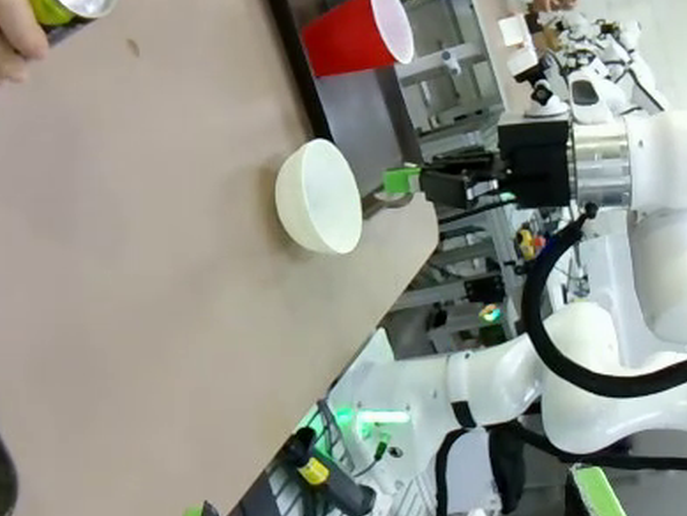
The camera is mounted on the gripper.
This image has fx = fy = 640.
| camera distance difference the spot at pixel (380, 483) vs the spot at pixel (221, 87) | 14.4 in. |
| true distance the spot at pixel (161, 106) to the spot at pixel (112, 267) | 6.5 in. |
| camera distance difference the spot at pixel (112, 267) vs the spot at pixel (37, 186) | 2.5 in. |
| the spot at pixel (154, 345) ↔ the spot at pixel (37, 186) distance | 6.3 in. |
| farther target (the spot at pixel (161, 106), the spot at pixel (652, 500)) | The spot at pixel (652, 500). |
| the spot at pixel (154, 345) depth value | 19.4 in. |
